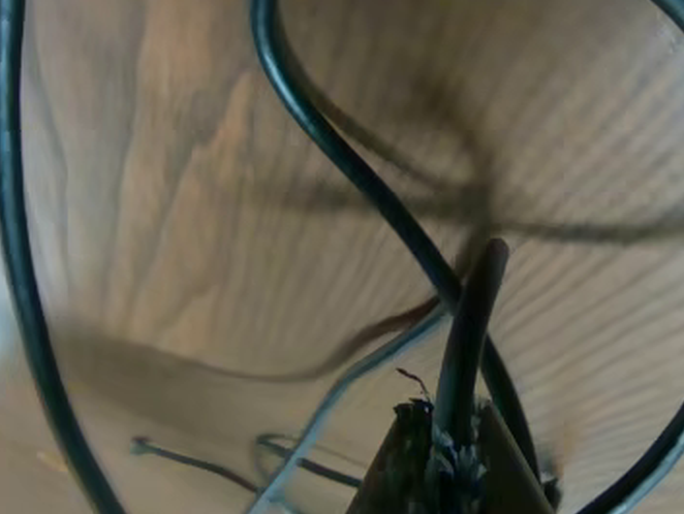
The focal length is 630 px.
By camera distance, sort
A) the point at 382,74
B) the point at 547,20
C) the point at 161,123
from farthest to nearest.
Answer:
the point at 161,123, the point at 382,74, the point at 547,20

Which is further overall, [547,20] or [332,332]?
[332,332]

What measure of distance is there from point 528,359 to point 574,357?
0.045ft

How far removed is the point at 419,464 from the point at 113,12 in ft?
0.34

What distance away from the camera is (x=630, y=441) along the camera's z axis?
0.529ft

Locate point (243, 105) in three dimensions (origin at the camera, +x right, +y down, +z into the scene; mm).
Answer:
(-19, -31, 130)

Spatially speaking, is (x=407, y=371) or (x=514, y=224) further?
(x=407, y=371)

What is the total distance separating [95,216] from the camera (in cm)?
20.9

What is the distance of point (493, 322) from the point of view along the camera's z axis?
148 mm

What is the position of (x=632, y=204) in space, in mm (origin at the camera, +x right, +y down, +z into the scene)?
(49, -9, 99)

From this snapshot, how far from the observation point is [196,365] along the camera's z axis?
286mm

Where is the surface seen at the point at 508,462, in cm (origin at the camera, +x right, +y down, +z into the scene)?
(1.9, 2.4, 7.2)

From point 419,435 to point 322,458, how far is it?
0.23m

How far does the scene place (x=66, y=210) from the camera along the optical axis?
21.7cm

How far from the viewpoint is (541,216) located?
112mm

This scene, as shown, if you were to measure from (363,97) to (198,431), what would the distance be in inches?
12.44

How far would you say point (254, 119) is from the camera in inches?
5.17

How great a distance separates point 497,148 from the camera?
4.12 inches

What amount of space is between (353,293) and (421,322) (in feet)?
0.07

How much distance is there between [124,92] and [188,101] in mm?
19

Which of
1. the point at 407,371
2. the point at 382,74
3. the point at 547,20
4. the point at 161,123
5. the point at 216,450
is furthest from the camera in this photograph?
the point at 216,450

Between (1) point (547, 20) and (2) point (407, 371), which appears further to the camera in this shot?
(2) point (407, 371)

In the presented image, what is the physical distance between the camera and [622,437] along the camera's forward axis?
16.1 centimetres
